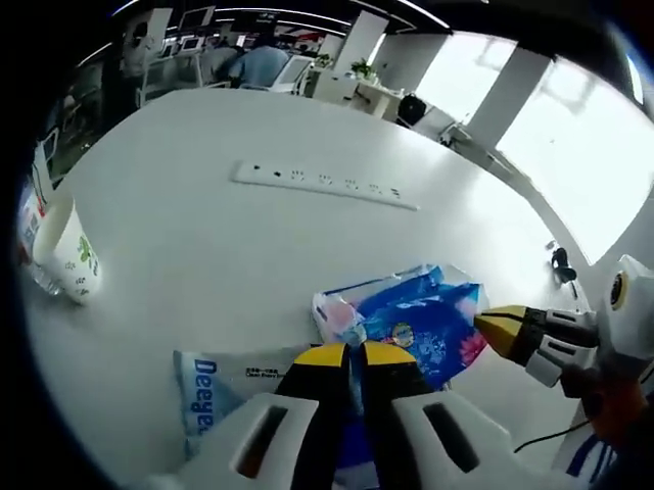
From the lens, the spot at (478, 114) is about 2.12 m away.
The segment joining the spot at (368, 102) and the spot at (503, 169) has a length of 2.92 m.
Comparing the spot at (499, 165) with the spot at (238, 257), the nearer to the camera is the spot at (238, 257).
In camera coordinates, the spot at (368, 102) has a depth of 3.46 m.
